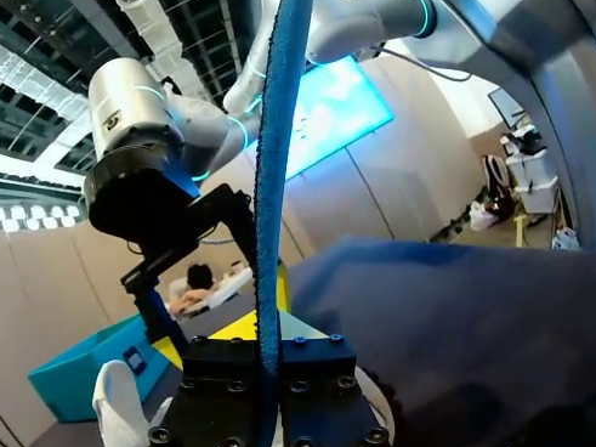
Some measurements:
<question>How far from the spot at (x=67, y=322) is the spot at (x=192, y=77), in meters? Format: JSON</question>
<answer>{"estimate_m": 4.727}</answer>
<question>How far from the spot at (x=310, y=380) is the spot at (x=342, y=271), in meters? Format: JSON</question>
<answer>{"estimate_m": 0.570}</answer>
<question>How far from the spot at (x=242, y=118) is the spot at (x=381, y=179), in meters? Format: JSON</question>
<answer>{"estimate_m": 1.788}</answer>
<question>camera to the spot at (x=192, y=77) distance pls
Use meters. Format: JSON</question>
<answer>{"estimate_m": 4.187}</answer>
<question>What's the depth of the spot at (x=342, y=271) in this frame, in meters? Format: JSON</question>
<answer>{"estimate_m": 0.626}</answer>
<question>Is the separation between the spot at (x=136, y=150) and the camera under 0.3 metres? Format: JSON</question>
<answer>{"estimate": true}</answer>
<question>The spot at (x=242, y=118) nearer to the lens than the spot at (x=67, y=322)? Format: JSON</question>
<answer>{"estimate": true}</answer>
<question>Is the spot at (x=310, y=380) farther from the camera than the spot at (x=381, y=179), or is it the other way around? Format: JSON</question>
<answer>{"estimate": "spot at (x=381, y=179)"}</answer>
